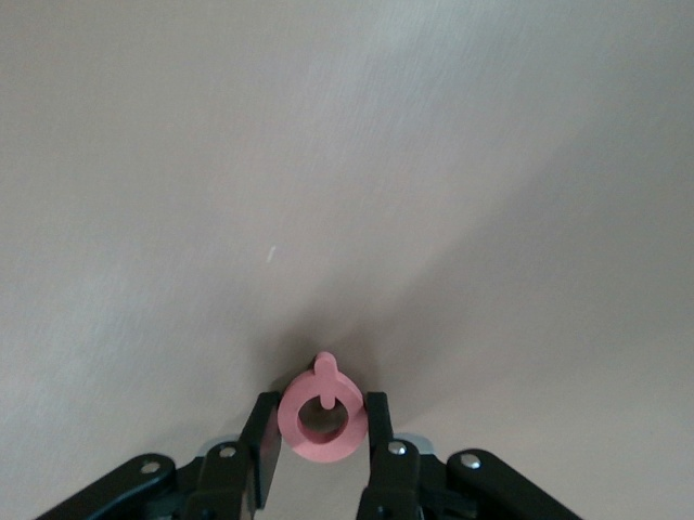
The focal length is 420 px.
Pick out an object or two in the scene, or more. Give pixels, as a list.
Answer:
- pink ring-shaped letter (321, 417)

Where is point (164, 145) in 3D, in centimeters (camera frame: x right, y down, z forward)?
(-6.7, -4.2, 15.0)

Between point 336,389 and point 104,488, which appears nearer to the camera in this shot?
point 104,488

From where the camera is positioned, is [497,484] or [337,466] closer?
[497,484]

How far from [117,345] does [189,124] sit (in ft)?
0.286

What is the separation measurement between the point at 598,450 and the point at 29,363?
0.227 metres

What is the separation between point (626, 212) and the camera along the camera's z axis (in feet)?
0.523

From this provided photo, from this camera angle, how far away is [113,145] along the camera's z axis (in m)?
0.150

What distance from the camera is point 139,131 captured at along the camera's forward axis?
150 mm

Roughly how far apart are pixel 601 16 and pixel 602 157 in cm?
5.0

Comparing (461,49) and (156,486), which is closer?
(156,486)

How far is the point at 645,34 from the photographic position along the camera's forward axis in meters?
0.152

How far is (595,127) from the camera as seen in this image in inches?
6.11

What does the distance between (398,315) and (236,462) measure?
0.253 feet

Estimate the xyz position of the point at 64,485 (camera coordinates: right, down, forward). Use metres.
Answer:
(-0.112, 0.088, 0.164)

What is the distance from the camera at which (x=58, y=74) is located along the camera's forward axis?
0.480 feet

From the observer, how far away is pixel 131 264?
0.508ft

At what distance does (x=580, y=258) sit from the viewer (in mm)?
161
